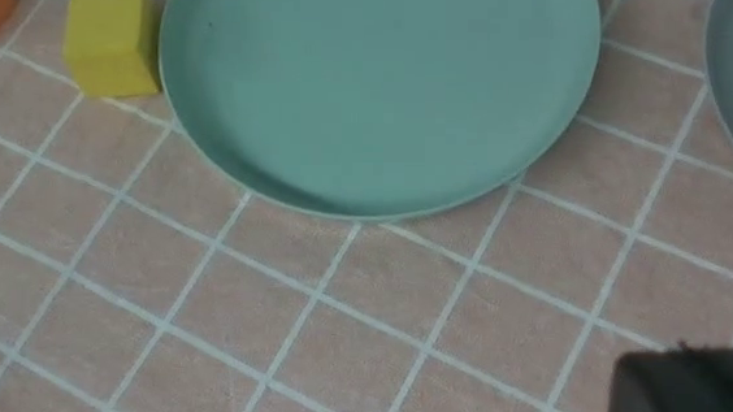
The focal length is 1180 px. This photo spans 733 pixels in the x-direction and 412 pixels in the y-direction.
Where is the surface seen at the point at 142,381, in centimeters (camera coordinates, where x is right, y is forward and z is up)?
(-8.8, 45.9, -6.9)

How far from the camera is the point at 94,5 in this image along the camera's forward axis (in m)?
0.50

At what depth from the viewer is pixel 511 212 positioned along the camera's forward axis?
0.48 meters

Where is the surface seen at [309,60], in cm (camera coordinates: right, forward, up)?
(-2.5, 52.1, 6.5)

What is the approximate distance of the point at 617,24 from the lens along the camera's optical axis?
0.52 meters

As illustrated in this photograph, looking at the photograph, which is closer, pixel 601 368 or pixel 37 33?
pixel 601 368

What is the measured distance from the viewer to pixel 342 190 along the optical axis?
1.606 feet

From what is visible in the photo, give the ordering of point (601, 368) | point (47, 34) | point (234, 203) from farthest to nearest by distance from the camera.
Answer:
point (47, 34), point (234, 203), point (601, 368)

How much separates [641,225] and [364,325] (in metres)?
0.12

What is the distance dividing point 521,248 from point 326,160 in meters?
0.09

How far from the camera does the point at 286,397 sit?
452 mm

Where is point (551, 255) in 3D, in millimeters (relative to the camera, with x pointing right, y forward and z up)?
(71, 474, -19)

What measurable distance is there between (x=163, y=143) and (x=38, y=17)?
0.330 feet

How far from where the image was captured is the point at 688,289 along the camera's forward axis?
18.26 inches

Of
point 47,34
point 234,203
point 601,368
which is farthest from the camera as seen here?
point 47,34

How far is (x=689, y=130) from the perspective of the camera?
0.50m

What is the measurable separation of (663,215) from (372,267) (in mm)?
114

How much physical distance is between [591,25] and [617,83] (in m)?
0.03

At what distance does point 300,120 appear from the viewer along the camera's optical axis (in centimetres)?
50.7

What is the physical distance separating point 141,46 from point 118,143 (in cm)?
4.7

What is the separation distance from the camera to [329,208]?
0.49m

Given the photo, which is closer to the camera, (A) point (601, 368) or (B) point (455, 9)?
(A) point (601, 368)
